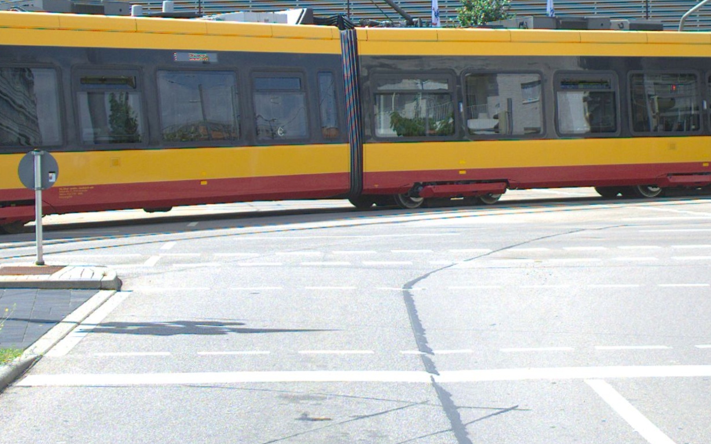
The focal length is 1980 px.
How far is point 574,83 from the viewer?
38.1 m

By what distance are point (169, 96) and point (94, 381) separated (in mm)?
19753

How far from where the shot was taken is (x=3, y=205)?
29.2 metres

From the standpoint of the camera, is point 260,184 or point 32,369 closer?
point 32,369

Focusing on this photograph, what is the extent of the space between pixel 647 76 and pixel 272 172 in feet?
30.3

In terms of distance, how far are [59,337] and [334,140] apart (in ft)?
66.8

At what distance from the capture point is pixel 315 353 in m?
13.9

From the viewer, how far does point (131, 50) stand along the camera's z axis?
3099 centimetres

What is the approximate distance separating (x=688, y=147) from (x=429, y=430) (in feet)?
98.1

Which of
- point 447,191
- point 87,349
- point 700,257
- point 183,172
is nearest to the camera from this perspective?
point 87,349

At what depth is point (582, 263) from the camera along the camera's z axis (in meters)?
22.2

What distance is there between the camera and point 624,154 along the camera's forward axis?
38595 mm

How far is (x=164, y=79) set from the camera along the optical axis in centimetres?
3486

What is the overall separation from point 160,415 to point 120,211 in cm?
2023

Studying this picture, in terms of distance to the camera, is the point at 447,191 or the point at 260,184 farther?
the point at 447,191

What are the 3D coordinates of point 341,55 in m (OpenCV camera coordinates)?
(-0.24, -2.93, 35.11)

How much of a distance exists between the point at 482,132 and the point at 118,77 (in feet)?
23.1

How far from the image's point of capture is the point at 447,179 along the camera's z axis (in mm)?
36619

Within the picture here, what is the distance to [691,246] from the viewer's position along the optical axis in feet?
81.1

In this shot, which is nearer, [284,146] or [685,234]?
[685,234]

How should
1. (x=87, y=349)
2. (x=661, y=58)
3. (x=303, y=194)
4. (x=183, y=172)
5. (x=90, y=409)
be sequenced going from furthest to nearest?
(x=661, y=58) → (x=303, y=194) → (x=183, y=172) → (x=87, y=349) → (x=90, y=409)

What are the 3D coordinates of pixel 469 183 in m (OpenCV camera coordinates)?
(2.13, -0.72, 37.13)

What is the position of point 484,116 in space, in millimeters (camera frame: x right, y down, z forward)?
(2412, -1970, 37077)
